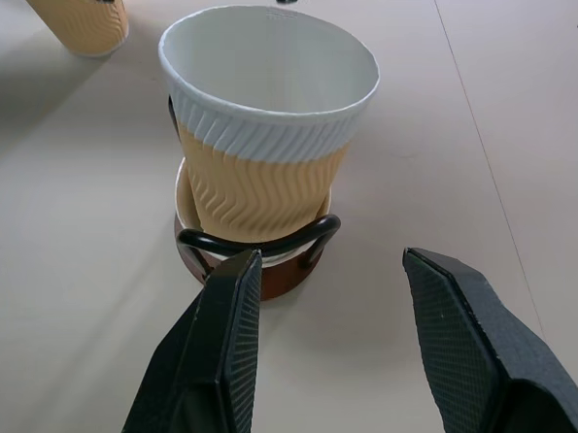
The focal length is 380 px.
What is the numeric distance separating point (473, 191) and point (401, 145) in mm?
64

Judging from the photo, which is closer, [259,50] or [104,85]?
[259,50]

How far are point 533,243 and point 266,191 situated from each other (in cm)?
23.6

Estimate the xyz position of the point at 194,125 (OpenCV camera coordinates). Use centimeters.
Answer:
(-3.0, -2.9, 12.3)

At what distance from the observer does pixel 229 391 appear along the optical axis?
0.06 meters

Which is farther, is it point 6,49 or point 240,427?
point 6,49

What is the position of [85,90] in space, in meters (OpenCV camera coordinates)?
(-0.150, -0.092, 0.281)

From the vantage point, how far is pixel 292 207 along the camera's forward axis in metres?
0.15

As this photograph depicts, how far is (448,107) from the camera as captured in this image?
31.0cm

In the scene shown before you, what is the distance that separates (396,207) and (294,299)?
101 millimetres

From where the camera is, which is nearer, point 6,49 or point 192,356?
point 192,356

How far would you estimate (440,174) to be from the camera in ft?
0.94

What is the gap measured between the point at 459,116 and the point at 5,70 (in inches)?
13.65

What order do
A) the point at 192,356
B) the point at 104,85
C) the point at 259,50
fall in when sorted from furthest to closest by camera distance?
the point at 104,85, the point at 259,50, the point at 192,356

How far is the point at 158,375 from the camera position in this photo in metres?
0.06

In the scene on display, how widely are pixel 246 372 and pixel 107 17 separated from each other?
289mm

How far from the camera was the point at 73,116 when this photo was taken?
27.3cm

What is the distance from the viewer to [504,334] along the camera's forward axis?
0.06m

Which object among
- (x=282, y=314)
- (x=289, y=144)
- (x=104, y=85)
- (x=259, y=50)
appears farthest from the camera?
(x=104, y=85)

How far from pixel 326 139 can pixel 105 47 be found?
0.24 m

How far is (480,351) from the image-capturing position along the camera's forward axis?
62mm

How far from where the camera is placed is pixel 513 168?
0.30 meters

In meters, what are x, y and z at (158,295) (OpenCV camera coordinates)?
(-0.080, 0.049, 0.235)
